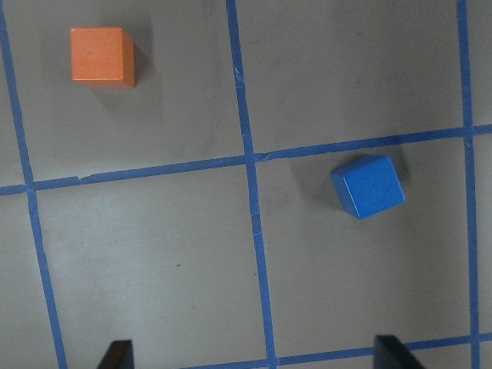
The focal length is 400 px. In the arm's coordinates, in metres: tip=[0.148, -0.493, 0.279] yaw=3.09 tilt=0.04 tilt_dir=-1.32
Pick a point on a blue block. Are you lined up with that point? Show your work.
Blue block: at (368, 186)
Spot straight below the gripper: (236, 237)
Offset right in the image ≈ 0.128 m
Offset up in the image ≈ 0.056 m
Image right, in the arm's axes = (cos(yaw), sin(yaw)) = (cos(3.09), sin(3.09)) = (-0.999, 0.052)
Image up, in the arm's axes = (-sin(yaw), cos(yaw)) = (-0.052, -0.999)
Move = offset right * image right + offset up * image up = 0.128 * (-0.999, 0.052) + 0.056 * (-0.052, -0.999) = (-0.131, -0.049) m
Target = tip + move = (0.148, -0.493) + (-0.131, -0.049) = (0.017, -0.542) m
Length of the move = sqrt((-0.131)^2 + (-0.049)^2) = 0.140 m
Lined up (within 0.02 m)? 0.140 >= 0.02, so no
